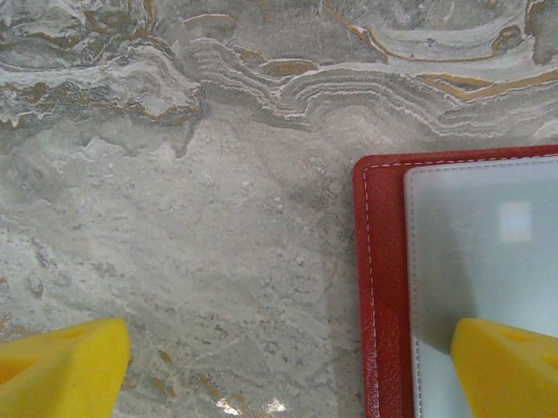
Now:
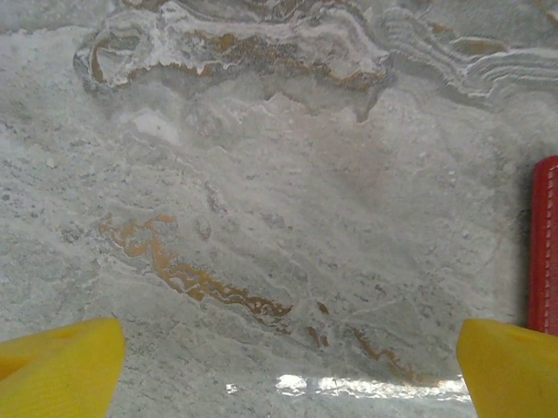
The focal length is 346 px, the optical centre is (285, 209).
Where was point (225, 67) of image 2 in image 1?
[39, 117]
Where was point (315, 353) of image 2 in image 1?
[163, 405]
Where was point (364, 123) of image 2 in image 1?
[183, 158]
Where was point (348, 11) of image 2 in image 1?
[156, 47]
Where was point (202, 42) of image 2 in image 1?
[14, 94]
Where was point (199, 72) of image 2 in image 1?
[14, 125]
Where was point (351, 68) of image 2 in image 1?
[164, 104]
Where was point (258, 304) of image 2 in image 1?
hidden
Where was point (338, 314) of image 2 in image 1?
[181, 360]
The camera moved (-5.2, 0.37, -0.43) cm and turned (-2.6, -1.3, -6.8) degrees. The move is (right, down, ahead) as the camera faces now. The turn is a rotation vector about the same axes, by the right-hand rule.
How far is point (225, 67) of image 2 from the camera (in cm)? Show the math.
Match in image 1: (39, 117)
Lens distortion: small
Corrected for the turn = (39, 117) rotated by (2.6, 1.3, 6.8) degrees = (61, 73)
Shift in x = 61 - 225 = -164 px
Pixels from centre = 61 - 285 = -224 px
Depth = (focal length · move right - pixels from centre · move ahead) / shift = (346 · (-5.2) - (-224) · (-0.43)) / (-164) = (-1799.2 - 96.32) / (-164) = -1895.52 / (-164) = 11.6 cm
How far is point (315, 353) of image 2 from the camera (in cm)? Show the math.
Match in image 1: (163, 405)
Lens distortion: small
Corrected for the turn = (163, 405) rotated by (2.6, 1.3, 6.8) degrees = (154, 369)
Shift in x = 154 - 315 = -161 px
Pixels from centre = 154 - 285 = -131 px
Depth = (focal length · move right - pixels from centre · move ahead) / shift = (346 · (-5.2) - (-131) · (-0.43)) / (-161) = (-1799.2 - 56.33) / (-161) = -1855.53 / (-161) = 11.5 cm
